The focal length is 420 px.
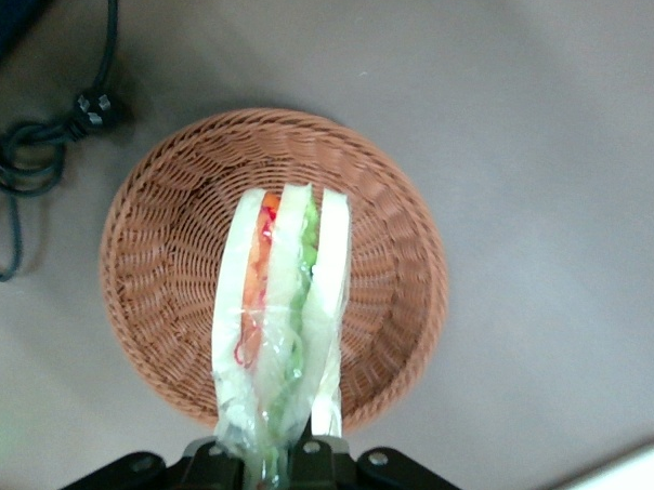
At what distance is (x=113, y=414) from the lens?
44.2 centimetres

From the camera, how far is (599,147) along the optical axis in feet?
1.163

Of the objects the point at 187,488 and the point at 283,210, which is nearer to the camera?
the point at 187,488

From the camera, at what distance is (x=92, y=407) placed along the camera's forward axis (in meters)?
0.441

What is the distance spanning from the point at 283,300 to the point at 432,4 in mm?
309

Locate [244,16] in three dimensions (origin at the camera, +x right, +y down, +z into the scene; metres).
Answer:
(-0.068, -0.189, 0.349)

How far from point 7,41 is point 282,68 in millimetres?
231

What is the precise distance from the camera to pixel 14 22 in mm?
346

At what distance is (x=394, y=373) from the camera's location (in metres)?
0.365

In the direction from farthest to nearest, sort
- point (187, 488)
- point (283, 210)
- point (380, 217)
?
point (380, 217) > point (283, 210) > point (187, 488)

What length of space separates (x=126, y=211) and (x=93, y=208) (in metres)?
0.083

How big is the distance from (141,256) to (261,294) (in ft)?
0.871

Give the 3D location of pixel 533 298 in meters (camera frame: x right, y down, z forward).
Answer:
(0.192, 0.049, 0.387)

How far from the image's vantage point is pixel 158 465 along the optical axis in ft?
0.353

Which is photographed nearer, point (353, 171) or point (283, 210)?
point (283, 210)

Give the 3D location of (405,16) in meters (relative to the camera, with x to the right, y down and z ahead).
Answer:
(0.064, -0.186, 0.342)

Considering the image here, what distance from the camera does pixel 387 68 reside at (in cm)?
35.1

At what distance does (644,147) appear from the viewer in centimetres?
35.2

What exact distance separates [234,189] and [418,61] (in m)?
0.189

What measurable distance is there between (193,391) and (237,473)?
296 millimetres

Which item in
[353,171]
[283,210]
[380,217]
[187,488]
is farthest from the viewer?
[380,217]

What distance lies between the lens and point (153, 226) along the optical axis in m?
0.364

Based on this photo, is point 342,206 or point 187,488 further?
point 342,206
